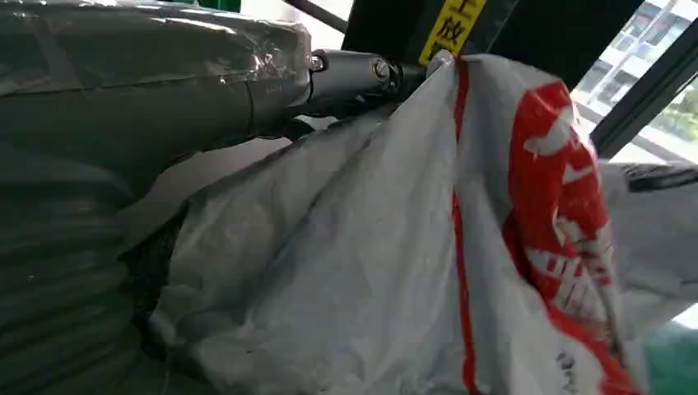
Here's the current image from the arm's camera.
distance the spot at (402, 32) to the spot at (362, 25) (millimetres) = 30
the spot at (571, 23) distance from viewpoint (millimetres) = 171
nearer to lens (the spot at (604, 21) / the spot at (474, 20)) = spot at (604, 21)
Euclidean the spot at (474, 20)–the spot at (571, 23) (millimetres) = 48
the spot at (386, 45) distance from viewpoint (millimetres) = 230
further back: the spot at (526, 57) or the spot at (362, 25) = spot at (362, 25)
